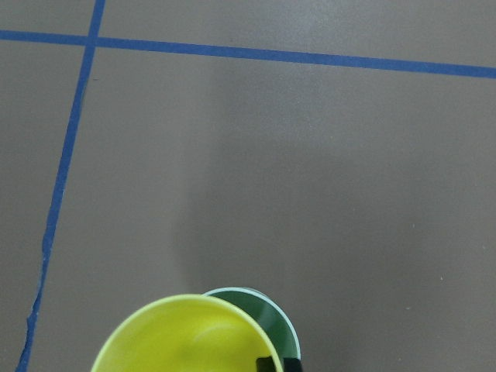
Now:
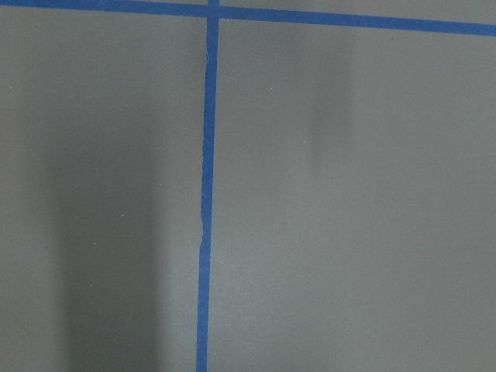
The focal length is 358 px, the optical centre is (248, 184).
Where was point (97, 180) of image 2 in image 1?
[412, 236]
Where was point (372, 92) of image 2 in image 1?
out of view
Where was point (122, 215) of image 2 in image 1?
[439, 278]
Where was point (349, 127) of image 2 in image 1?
out of view
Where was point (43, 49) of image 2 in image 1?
[365, 104]
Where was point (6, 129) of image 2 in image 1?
[323, 176]
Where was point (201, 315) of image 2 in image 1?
out of view
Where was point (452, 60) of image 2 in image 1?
out of view
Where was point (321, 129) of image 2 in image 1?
out of view
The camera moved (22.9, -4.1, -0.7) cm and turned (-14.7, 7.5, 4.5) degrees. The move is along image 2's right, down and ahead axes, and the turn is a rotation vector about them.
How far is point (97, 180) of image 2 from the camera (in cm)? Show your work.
In image 1: (412, 236)
Lens distortion: small
Without the rotation = (412, 236) rotated by (14.7, -7.5, -4.5) degrees = (358, 133)
Shift in x = 358 - 97 = 261 px
Pixels from centre = 358 - 248 = 110 px
Depth = (focal length * move right - pixels from centre * move ahead) / shift = (358 * 22.9 - 110 * (-0.7)) / 261 = (8198.2 - (-77)) / 261 = 8275.2 / 261 = 31.7 cm
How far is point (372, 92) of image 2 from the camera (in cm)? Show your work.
In image 1: out of view, so can't triangulate
Depth: about 32.4 cm
